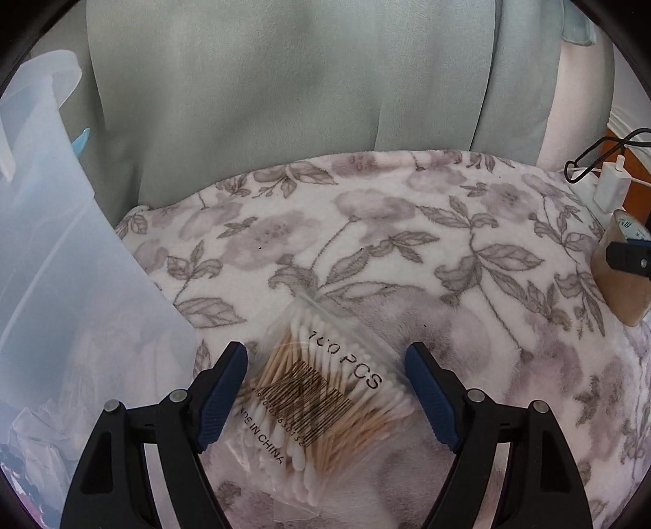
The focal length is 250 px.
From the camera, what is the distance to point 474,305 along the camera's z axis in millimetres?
123

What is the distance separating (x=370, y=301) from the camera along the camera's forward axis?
137 millimetres

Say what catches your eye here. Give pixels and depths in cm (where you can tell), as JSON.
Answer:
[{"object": "cotton-swab bag", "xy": [322, 403], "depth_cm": 8.7}, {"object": "floral blanket", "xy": [366, 228], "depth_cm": 17.4}, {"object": "container", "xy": [61, 252]}]

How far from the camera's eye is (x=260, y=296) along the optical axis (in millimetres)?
151

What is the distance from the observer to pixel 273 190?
0.741ft

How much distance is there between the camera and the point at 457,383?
0.076 metres

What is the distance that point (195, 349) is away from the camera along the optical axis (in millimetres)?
131

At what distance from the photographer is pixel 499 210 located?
0.169 m

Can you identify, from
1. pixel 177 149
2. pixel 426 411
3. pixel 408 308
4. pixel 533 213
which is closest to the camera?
pixel 426 411

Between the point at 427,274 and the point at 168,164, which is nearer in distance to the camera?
the point at 427,274

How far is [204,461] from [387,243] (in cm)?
17.2

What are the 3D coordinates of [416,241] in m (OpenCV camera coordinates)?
(0.062, -0.026, 0.159)

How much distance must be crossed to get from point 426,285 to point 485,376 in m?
0.063

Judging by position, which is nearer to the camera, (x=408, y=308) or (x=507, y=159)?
(x=408, y=308)

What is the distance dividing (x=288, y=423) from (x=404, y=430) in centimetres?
5.2

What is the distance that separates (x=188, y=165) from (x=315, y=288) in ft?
0.648

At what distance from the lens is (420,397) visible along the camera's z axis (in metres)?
0.089

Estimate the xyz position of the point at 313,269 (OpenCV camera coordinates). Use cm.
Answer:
(-0.7, -0.6, 15.8)
